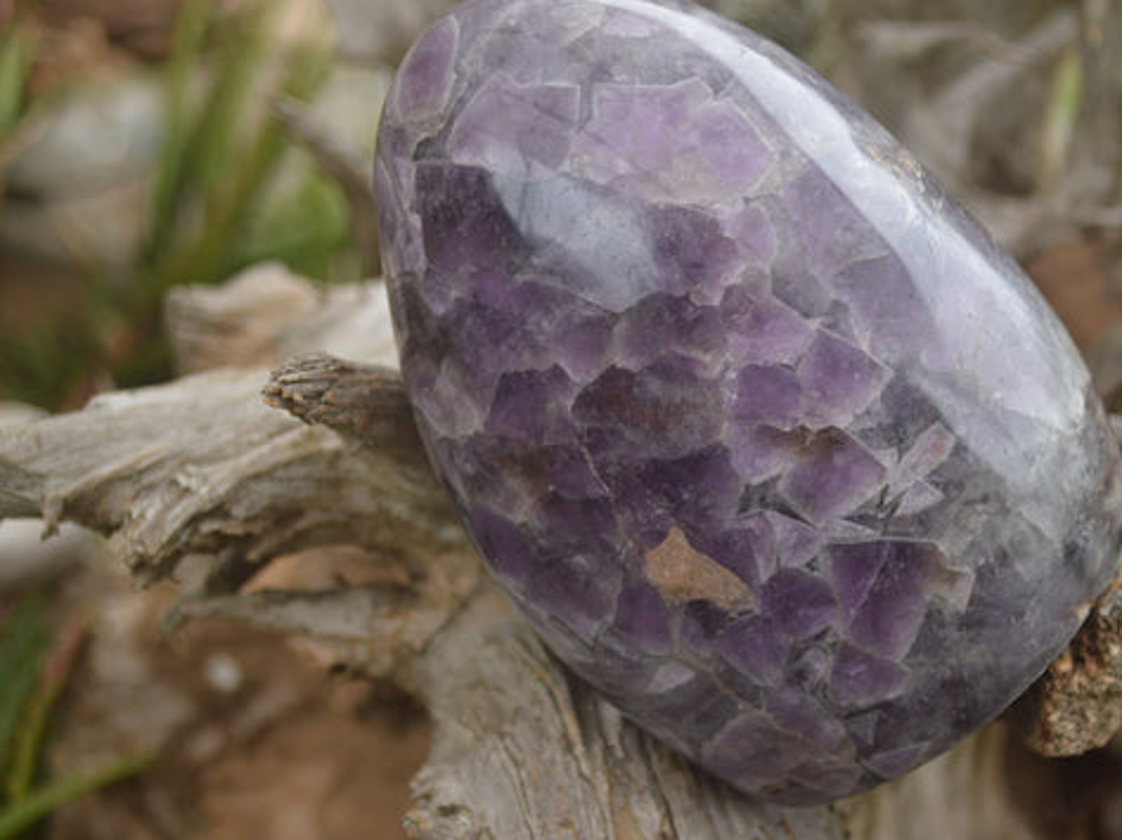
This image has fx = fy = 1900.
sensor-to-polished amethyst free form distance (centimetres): 32.1
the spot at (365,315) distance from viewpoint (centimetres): 47.5
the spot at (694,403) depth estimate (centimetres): 32.1
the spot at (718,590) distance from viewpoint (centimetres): 32.7
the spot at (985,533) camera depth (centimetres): 32.6
